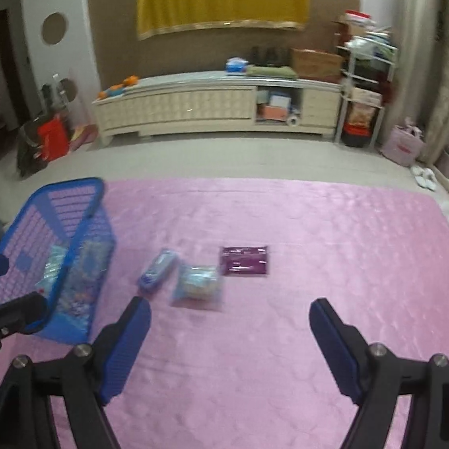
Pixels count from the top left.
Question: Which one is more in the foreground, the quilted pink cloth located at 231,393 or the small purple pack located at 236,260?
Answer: The quilted pink cloth

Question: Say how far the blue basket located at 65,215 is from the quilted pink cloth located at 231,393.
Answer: 39.5cm

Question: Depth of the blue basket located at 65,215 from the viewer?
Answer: 37.1cm

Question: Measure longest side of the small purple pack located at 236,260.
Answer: 7.1cm

